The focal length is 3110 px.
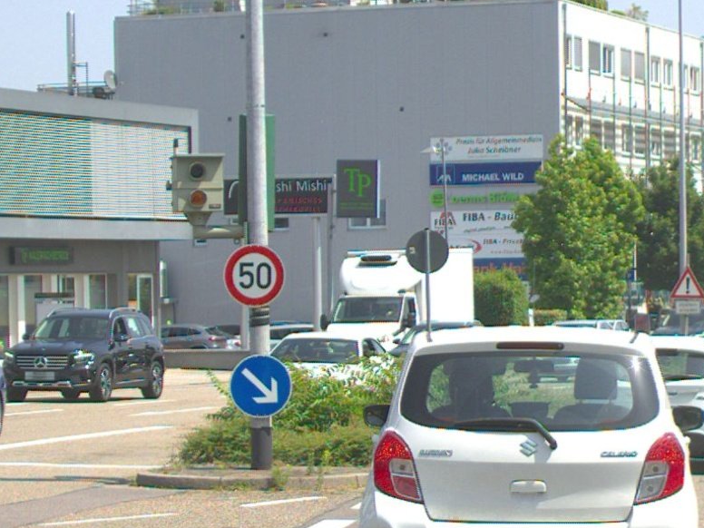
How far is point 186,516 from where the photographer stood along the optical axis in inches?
972

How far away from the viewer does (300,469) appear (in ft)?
95.1

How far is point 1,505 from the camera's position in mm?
25696

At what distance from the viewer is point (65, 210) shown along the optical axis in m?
80.2

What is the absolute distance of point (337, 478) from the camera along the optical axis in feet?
94.8

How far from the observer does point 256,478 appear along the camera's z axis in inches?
1121

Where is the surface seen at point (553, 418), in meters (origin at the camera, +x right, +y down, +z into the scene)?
(0.95, 0.72, 14.52)

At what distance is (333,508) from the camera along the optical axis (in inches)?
1021

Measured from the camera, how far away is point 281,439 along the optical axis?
31394 mm

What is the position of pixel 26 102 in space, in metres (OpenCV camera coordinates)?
(-8.12, -3.99, 78.05)

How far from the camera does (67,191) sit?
80.2 m

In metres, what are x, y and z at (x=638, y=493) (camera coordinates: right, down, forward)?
(1.30, 1.03, 14.03)
